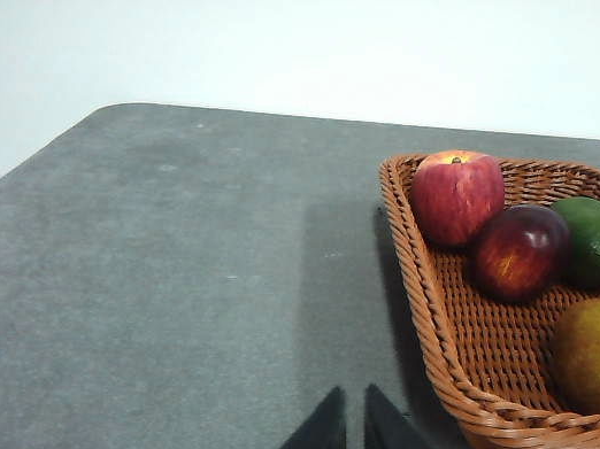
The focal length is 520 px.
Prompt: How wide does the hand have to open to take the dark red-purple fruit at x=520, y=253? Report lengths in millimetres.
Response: 67 mm, roughly.

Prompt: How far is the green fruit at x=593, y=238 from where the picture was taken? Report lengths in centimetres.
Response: Somewhere near 34.4 cm.

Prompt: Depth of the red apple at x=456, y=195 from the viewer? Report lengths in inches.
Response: 14.3 in.

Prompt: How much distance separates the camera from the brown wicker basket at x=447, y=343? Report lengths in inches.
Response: Looks like 8.9 in.

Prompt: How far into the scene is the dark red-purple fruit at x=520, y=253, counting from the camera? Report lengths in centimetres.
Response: It's about 32.1 cm away.

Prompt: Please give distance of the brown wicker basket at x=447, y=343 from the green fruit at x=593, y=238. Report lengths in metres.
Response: I'd say 0.174 m.

